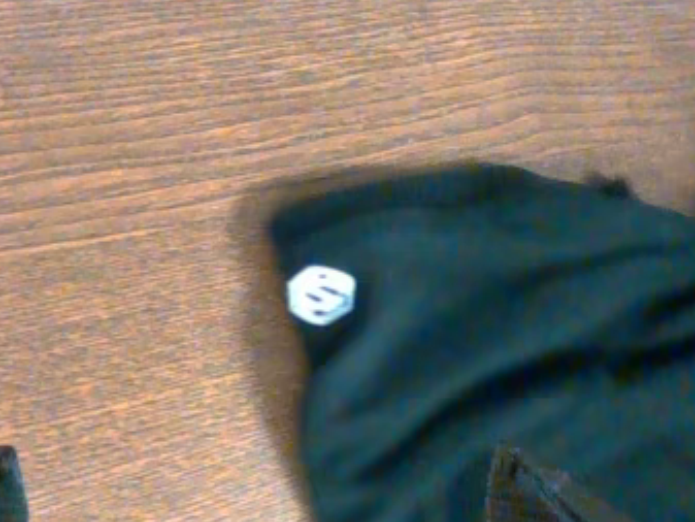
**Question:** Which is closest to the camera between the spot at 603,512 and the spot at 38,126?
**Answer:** spot at 603,512

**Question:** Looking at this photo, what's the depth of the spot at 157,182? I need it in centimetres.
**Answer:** 21.9

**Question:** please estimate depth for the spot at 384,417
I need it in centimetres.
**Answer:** 22.3

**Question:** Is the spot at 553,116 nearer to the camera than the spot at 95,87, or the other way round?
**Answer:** spot at 95,87

